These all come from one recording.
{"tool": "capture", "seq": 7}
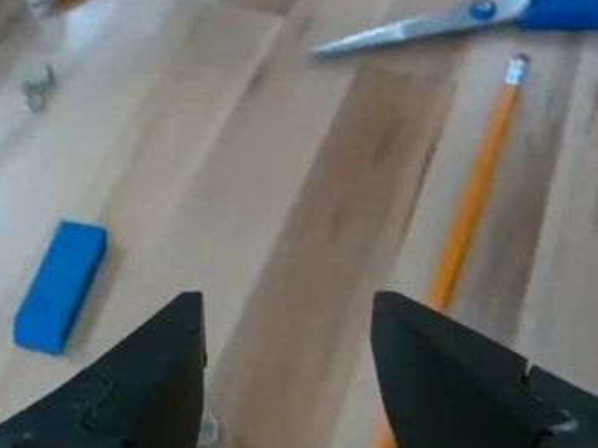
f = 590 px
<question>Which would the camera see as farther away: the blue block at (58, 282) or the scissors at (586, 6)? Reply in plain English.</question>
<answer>Comparing the scissors at (586, 6) and the blue block at (58, 282), the more distant object is the scissors.</answer>
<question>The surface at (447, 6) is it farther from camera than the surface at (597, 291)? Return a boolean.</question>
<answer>true</answer>
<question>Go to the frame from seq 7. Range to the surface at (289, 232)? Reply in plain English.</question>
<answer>The z-distance from the camera to the surface at (289, 232) is 8.8 inches.</answer>
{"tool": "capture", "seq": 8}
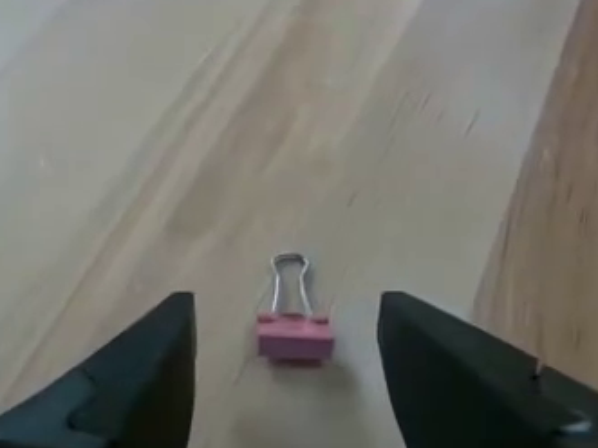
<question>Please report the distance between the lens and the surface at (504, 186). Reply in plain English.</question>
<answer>The z-distance from the camera to the surface at (504, 186) is 6.1 inches.</answer>
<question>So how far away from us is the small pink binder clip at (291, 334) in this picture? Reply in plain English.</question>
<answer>The distance between the camera and the small pink binder clip at (291, 334) comes out to 4.8 inches.</answer>
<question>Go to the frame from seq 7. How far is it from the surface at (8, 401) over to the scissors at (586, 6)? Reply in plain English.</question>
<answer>The surface at (8, 401) and the scissors at (586, 6) sit about 11.1 inches from each other.</answer>
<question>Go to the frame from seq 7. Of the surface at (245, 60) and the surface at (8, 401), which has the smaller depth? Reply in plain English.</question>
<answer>In the depth comparison of the surface at (245, 60) and the surface at (8, 401), the closer one is the surface at (8, 401).</answer>
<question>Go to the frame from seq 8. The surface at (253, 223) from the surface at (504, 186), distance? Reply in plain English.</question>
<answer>The segment joining the surface at (253, 223) and the surface at (504, 186) has a length of 2.6 inches.</answer>
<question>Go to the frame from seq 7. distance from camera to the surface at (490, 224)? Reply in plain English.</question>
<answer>The distance from the camera to the surface at (490, 224) is 8.7 inches.</answer>
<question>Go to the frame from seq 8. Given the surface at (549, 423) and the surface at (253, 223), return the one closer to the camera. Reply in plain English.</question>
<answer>Between the surface at (549, 423) and the surface at (253, 223), the one more in the foreground is the surface at (549, 423).</answer>
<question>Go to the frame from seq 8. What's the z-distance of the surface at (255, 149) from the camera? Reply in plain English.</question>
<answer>The z-distance from the camera to the surface at (255, 149) is 5.9 inches.</answer>
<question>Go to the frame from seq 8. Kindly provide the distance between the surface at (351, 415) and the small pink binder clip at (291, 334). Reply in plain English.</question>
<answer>distance from the surface at (351, 415) to the small pink binder clip at (291, 334) is roughly 0.8 inches</answer>
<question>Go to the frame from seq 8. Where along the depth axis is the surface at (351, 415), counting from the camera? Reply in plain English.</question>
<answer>Relative to the camera, the surface at (351, 415) sits at a depth of 4.8 inches.</answer>
